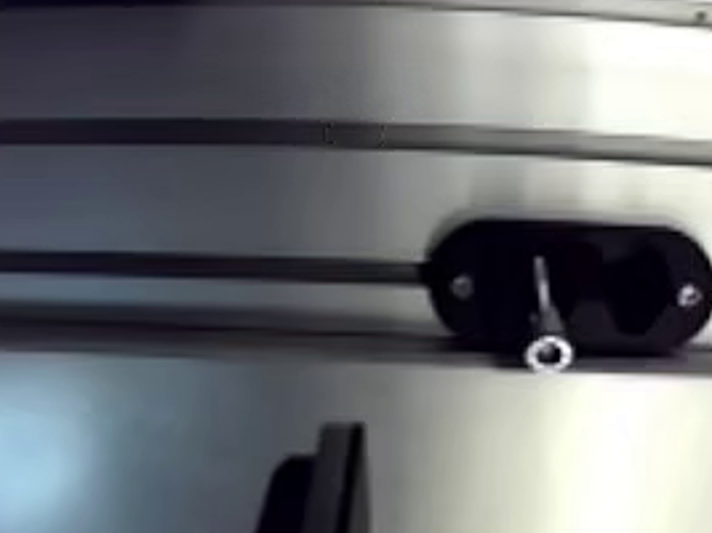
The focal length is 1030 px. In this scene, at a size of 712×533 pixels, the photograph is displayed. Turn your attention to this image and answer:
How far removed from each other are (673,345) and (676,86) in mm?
94

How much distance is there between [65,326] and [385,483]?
137 mm

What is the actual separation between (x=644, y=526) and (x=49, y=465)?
238mm

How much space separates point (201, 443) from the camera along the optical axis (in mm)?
383

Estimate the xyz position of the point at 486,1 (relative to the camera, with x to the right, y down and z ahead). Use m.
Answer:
(0.043, -0.091, 0.339)

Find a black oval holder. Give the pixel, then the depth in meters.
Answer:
[572, 291], 0.351 meters

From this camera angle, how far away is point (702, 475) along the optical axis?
37.6cm

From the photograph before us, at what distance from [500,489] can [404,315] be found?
0.078 m

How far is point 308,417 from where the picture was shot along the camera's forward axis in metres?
0.377

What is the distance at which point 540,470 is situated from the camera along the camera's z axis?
1.249 ft

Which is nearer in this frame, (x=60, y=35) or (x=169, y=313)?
(x=60, y=35)

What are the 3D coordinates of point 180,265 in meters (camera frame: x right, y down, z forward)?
(-0.065, -0.001, 0.375)

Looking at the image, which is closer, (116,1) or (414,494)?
(116,1)

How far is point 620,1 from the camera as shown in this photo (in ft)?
1.108

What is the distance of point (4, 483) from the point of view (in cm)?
39.4

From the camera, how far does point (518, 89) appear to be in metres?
0.343

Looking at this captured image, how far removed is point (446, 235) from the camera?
36.2 cm
